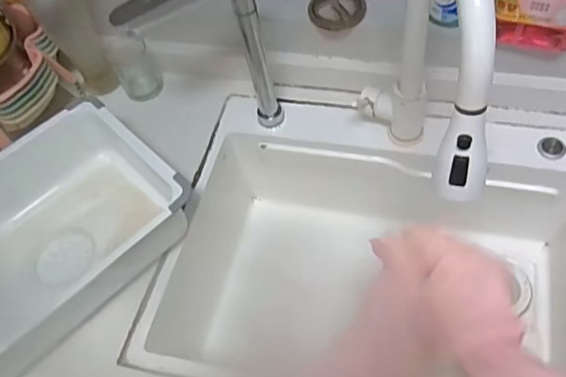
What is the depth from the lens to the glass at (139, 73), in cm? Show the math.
Edges: (124, 38), (155, 97)
Real size across the view ≈ 11.0 cm
Apparent size = √((155 - 124)² + (97 - 38)²) = 67 px
Focal length ≈ 490 px
Distance from the camera = focal length × real size / apparent size = 490 × 11.0 / 67 = 80.4 cm
